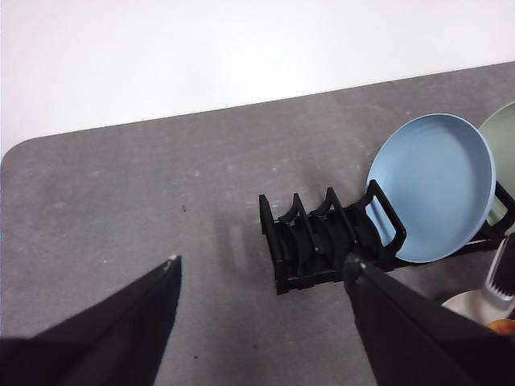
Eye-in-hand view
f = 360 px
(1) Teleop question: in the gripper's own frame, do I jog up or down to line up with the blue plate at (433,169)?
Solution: down
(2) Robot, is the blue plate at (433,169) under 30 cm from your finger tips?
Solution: no
